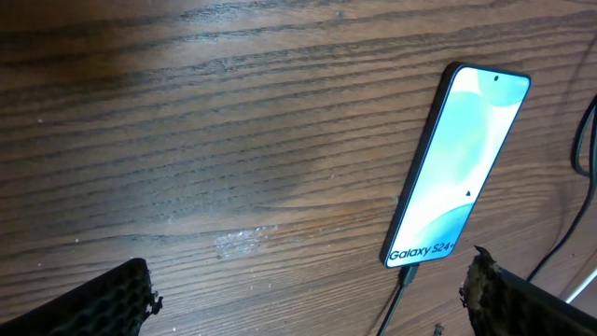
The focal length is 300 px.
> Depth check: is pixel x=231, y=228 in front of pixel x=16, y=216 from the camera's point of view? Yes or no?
no
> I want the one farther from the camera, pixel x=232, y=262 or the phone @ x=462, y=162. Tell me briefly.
The phone @ x=462, y=162, by depth.
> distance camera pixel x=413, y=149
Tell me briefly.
Roughly 0.201 m from the viewpoint.
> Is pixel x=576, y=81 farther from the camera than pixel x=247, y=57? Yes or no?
yes
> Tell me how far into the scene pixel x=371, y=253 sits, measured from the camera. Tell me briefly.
Somewhere near 0.234 m.
